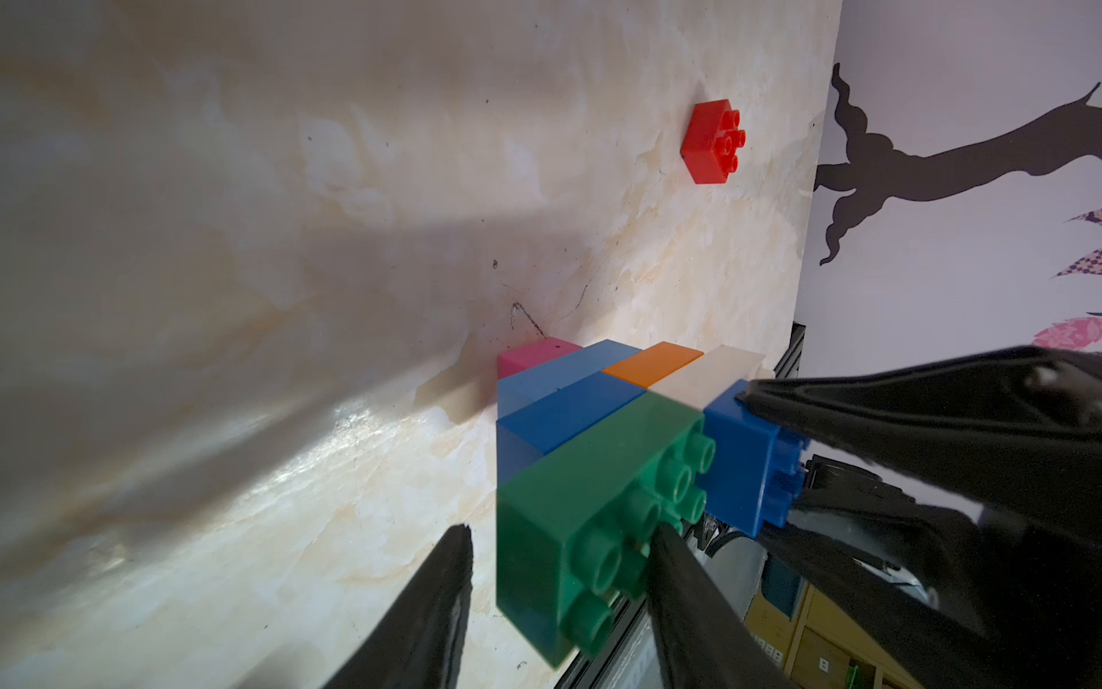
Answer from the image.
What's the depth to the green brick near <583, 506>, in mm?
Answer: approx. 78 mm
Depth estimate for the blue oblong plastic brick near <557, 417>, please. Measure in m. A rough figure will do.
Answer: approx. 0.11 m
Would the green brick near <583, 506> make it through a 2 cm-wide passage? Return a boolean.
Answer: false
